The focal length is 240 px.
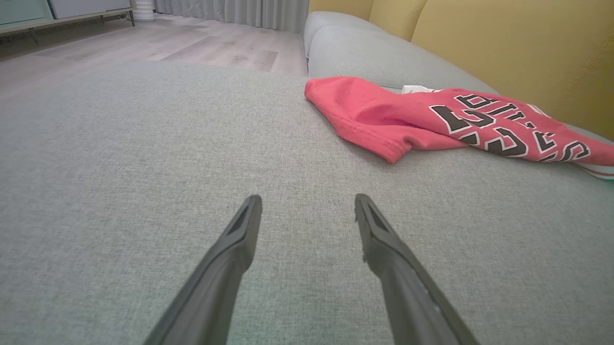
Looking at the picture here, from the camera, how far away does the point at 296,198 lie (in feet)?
0.57

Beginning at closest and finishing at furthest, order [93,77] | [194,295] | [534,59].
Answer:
1. [194,295]
2. [93,77]
3. [534,59]

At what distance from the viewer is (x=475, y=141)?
0.811 ft

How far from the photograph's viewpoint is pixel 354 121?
22.7 cm

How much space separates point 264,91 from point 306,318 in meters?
0.27

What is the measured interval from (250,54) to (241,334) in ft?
7.27

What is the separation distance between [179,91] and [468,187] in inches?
13.07

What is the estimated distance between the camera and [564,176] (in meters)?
0.25

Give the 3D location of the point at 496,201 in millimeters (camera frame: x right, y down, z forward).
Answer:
(167, 17, 201)

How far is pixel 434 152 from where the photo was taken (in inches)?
9.45

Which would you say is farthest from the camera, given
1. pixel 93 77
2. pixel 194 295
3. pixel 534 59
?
pixel 534 59

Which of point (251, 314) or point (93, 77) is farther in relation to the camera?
point (93, 77)

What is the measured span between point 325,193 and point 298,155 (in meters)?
0.05

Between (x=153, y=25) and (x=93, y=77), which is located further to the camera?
(x=153, y=25)

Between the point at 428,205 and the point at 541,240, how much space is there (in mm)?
94

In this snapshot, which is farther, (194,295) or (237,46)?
(237,46)

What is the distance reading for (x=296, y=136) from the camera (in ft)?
0.76

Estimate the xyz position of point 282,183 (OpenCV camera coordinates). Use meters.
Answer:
(-0.019, 0.000, 0.184)

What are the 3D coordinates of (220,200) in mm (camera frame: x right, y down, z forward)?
(-61, 12, 165)

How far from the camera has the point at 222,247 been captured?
0.247 feet

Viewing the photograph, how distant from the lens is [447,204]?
0.625 ft

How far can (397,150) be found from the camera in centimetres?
20.7

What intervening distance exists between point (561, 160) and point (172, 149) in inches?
15.92
